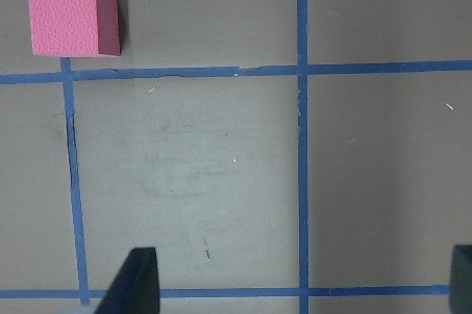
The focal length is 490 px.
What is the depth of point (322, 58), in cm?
48.8
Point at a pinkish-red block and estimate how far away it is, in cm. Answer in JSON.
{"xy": [74, 18], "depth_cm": 43.0}
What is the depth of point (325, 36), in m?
0.484
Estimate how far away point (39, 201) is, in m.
0.518
